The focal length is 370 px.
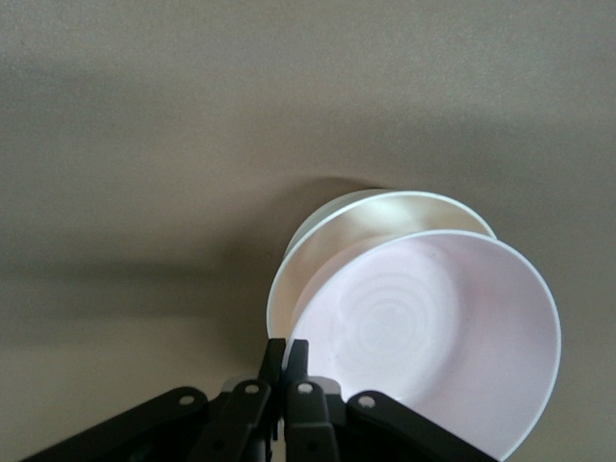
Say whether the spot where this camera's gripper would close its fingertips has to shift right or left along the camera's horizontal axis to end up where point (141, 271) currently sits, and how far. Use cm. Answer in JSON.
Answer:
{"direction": "left", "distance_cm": 7.8}

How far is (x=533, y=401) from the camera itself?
16.6cm

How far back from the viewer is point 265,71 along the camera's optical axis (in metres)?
0.17

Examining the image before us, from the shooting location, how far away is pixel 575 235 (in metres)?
0.23

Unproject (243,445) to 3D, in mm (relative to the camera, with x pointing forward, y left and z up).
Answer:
(86, 16, -49)

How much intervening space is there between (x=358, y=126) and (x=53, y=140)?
141 mm

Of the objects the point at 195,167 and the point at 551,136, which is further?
the point at 551,136

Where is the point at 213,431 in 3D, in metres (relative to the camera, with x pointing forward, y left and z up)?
(0.091, 0.024, -0.048)

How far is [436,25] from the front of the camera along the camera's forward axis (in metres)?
0.17

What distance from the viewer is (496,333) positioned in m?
0.18

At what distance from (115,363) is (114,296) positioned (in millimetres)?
43

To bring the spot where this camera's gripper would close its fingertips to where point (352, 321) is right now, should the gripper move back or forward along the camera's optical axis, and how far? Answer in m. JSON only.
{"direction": "forward", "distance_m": 0.023}

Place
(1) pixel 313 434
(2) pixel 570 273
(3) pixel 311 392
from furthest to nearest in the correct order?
(2) pixel 570 273
(3) pixel 311 392
(1) pixel 313 434

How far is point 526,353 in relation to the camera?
0.17m

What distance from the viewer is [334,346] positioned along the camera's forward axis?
0.611 ft

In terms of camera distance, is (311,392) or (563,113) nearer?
(311,392)

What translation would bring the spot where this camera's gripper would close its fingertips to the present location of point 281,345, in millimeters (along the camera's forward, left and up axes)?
(-9, 2, 17)

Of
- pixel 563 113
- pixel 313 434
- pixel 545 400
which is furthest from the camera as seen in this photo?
pixel 563 113

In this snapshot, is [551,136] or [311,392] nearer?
[311,392]

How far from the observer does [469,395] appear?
7.14 inches

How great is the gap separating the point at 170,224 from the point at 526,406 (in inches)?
7.42

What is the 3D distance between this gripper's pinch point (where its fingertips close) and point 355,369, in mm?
43

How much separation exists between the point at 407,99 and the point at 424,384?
14.6 centimetres

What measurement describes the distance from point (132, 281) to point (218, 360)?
67 mm

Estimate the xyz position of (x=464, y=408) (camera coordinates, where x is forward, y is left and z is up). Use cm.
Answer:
(18.0, -7.5, -8.4)

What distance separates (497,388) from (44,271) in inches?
9.04

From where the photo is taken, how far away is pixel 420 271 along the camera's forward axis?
18.4 centimetres
